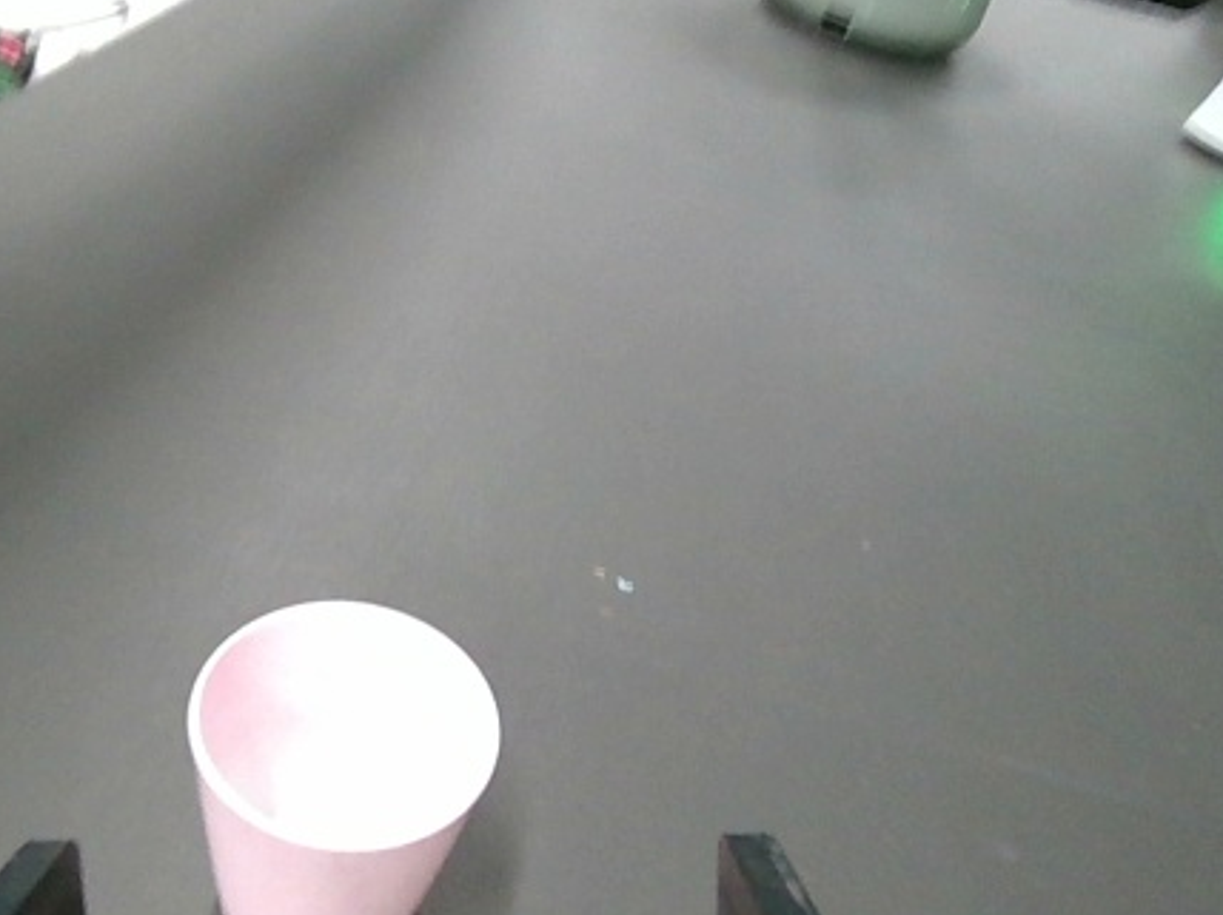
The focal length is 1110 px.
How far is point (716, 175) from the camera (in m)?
0.81
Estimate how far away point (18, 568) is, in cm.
39.6
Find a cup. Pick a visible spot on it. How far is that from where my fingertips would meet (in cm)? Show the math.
Where the fingertips would meet: pixel (407, 914), depth ≈ 16.4 cm
Cup: pixel (343, 725), depth ≈ 31.3 cm
Forward = object depth − fingertip depth = 31.3 − 16.4 = 14.9 cm
Right of the fingertips ≈ -2.7 cm
Down from the fingertips ≈ 0.3 cm
Distance = √(forward² + right² + down²) = √(14.9² + (-2.7)² + 0.3²) = 15.1 cm
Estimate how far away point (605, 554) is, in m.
0.46
